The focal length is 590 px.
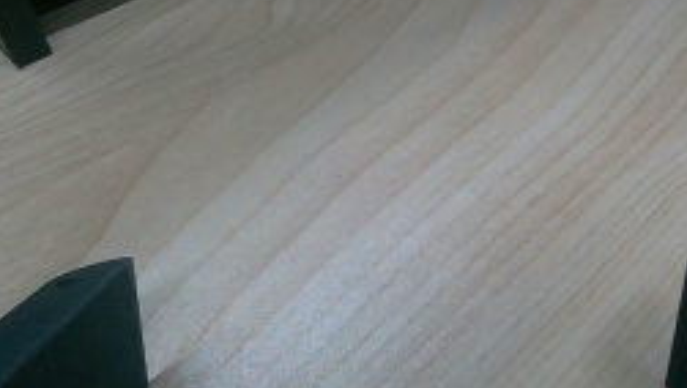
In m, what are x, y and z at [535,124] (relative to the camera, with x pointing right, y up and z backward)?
(0.033, 0.012, -0.101)

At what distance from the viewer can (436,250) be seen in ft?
0.28

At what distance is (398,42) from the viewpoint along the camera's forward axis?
117 millimetres

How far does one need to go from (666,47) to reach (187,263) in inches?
3.86

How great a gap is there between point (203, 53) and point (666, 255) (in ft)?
0.28

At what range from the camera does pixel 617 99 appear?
10.5 centimetres

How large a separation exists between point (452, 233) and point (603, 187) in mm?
26

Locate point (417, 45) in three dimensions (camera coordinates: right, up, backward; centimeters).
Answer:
(1.4, 2.8, -11.6)

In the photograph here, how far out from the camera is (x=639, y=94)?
0.11 meters

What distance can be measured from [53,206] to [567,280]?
7.6cm

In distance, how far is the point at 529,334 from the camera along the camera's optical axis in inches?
2.95

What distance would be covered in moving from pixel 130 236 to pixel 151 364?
0.02 meters

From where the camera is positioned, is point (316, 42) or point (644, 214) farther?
point (316, 42)

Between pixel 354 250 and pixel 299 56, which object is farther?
pixel 299 56

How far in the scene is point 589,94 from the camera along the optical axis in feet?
0.35

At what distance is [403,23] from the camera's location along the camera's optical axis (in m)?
0.12

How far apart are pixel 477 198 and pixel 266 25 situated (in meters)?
0.06

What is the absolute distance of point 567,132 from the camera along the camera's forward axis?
0.327ft

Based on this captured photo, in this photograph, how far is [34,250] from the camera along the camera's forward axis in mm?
84

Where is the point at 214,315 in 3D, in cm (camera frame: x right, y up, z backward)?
(-1.7, -1.6, -7.7)
